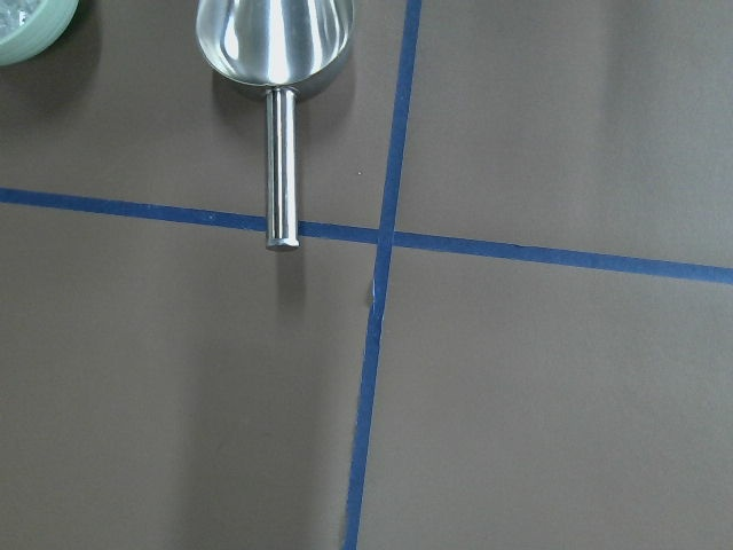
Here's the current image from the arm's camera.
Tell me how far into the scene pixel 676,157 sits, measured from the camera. 0.347 m
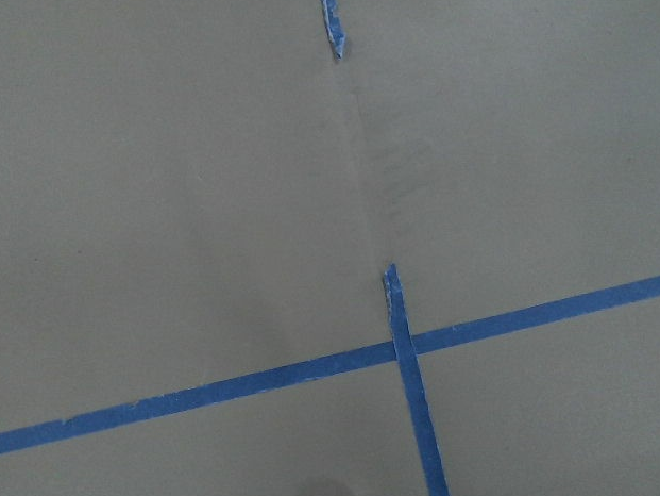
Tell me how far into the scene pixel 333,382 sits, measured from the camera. 0.242 m
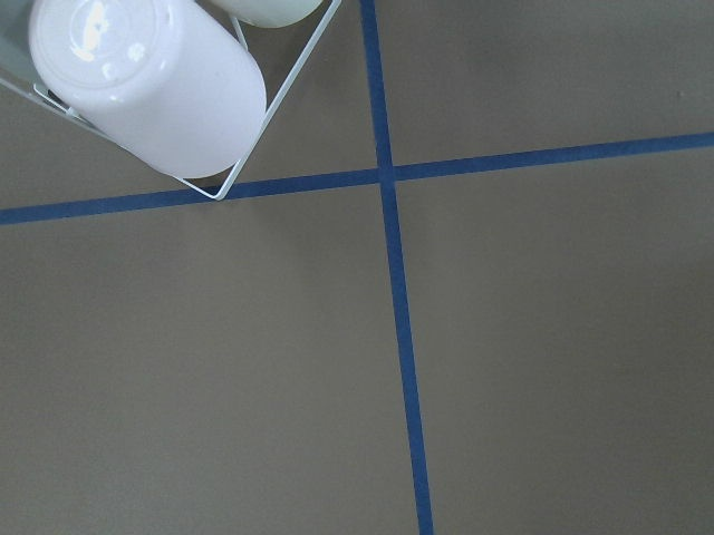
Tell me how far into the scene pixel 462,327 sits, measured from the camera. 0.353 m
